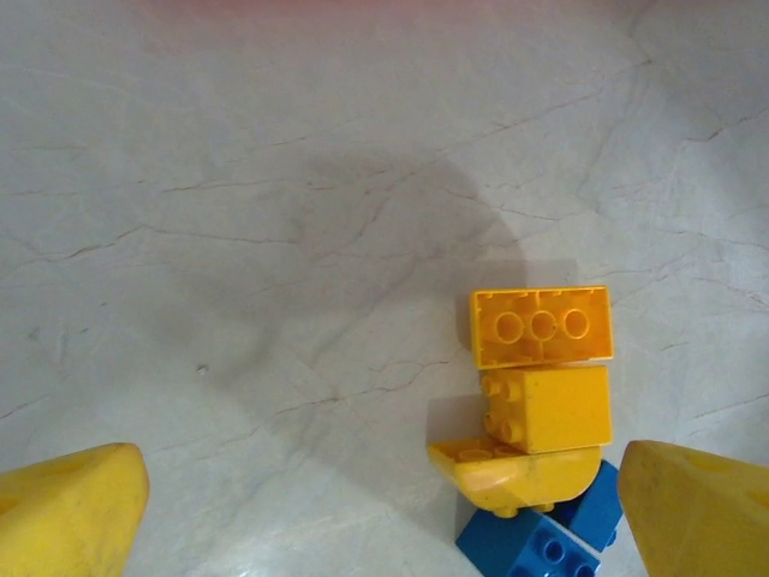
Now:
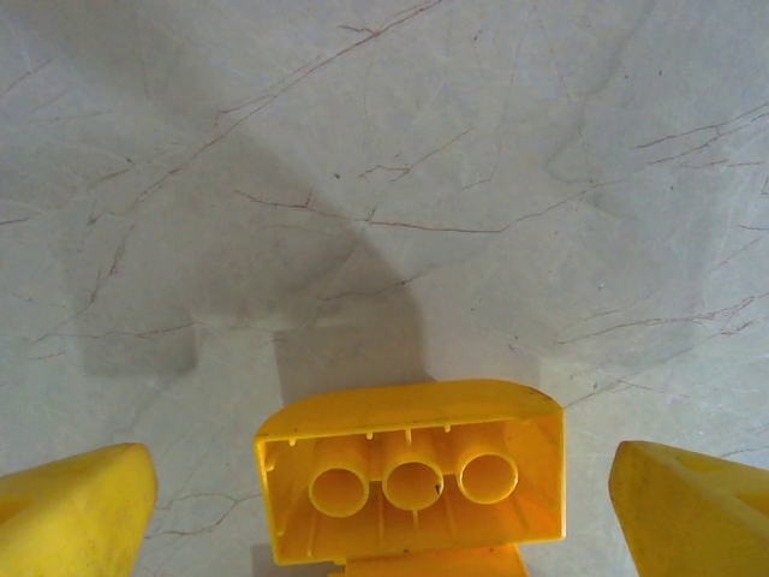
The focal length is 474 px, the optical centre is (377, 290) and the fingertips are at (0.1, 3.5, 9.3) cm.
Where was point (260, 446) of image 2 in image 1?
[475, 296]
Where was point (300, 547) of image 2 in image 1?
[490, 358]
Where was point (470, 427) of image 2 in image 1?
[568, 293]
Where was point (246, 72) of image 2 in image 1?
[450, 134]
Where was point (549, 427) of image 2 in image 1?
[601, 296]
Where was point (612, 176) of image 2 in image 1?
[603, 200]
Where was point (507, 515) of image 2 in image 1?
[586, 346]
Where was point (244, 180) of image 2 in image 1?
[445, 182]
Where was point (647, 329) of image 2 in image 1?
[624, 275]
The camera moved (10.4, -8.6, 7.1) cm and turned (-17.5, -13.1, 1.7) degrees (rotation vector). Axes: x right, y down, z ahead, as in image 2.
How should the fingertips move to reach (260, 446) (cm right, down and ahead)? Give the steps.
Match in image 1: (475, 296)
Lens distortion: small
Without the rotation = (475, 296) rotated by (17.5, 13.1, -1.7) degrees = (602, 136)
Parallax in x = 602 - 260 = 342 px
Pixels from centre = 602 - 377 = 225 px
Depth = (focal length * move right - pixels from centre * move ahead) / parallax = (474 * 10.4 - 225 * 7.1) / 342 = (4929.6 - 1597.5) / 342 = 3332.1 / 342 = 9.7 cm
Right of the camera = (x - centre x) * depth / focal length = (260 - 377) * 9.7 / 474 = -2.4 cm
Down from the camera = (y - centre y) * depth / focal length = (446 - 290) * 9.7 / 474 = 3.2 cm
Offset = (right, down, depth) - fingertips = (-2.4, 3.2, 9.7) - (0.1, 3.5, 9.3) = (-2.5, -0.3, 0.4) cm
Would closing now pinch that exact spot? maybe
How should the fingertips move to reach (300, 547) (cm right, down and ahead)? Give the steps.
Match in image 1: (490, 358)
Lens distortion: small
Without the rotation = (490, 358) rotated by (17.5, 13.1, -1.7) degrees = (615, 206)
Parallax in y = 206 - 547 = -341 px
Pixels from centre = 206 - 290 = -84 px
Depth = (focal length * move down - pixels from centre * move ahead) / parallax = (474 * (-8.6) - (-84) * 7.1) / (-341) = (-4076.4 - (-596.4)) / (-341) = -3480 / (-341) = 10.2 cm
Right of the camera = (x - centre x) * depth / focal length = (300 - 377) * 10.2 / 474 = -1.7 cm
Down from the camera = (y - centre y) * depth / focal length = (547 - 290) * 10.2 / 474 = 5.5 cm
Offset = (right, down, depth) - fingertips = (-1.7, 5.5, 10.2) - (0.1, 3.5, 9.3) = (-1.8, 2.0, 0.9) cm
Would closing now pinch that exact spot? no
